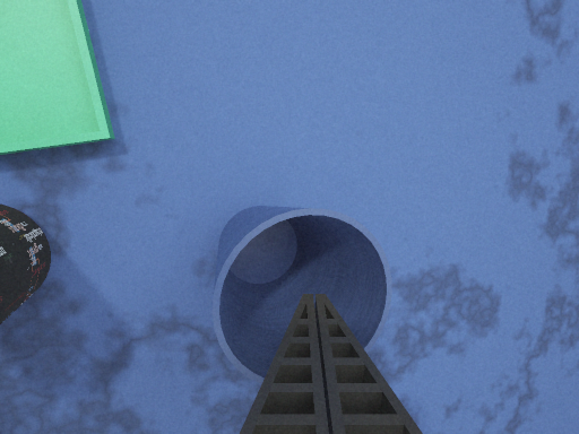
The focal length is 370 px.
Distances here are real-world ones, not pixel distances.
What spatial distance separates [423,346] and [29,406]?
305 millimetres

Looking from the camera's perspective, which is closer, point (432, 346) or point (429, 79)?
point (429, 79)

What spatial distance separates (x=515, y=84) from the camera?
1.022 ft

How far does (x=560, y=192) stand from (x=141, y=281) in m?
0.374

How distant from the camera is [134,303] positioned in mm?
252

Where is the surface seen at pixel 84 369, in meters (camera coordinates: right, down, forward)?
(-0.140, 0.103, 0.250)

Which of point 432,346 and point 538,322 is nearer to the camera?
point 432,346

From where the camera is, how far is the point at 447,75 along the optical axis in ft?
0.958

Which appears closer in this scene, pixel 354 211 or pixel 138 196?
pixel 138 196

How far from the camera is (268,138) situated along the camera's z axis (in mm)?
260

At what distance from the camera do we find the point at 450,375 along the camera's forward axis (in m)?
0.343

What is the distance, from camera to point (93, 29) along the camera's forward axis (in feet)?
0.723

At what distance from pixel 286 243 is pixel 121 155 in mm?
127

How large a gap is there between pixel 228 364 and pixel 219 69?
0.213 m

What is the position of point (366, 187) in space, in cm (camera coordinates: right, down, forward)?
(6.1, -2.3, 28.8)

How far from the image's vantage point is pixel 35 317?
23.6cm

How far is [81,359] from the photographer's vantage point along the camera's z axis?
249mm

